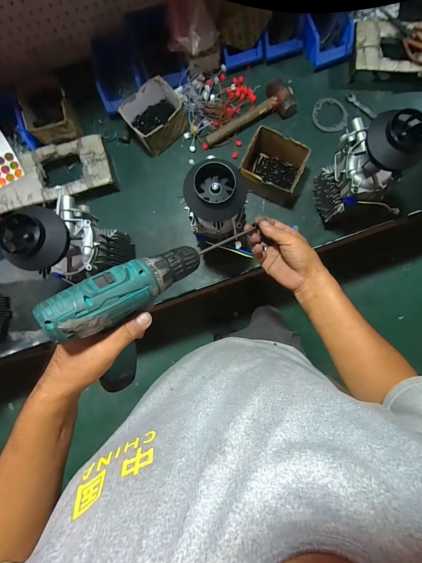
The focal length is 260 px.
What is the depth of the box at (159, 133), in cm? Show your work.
Edges: (139, 88), (178, 138)
Physical size ≈ 17.5 cm
Size in the image = sqrt((178 - 139)^2 + (138 - 88)^2) = 63 px
Distance from the camera = focal length * physical size / size in the image = 260 * 17.5 / 63 = 72.2 cm
